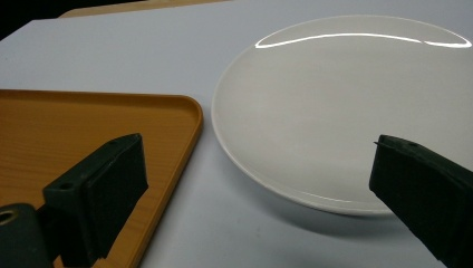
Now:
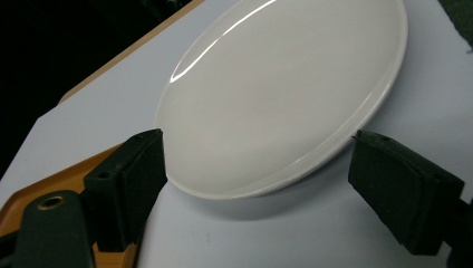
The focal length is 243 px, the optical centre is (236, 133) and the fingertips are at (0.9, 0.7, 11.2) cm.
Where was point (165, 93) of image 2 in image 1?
[243, 55]
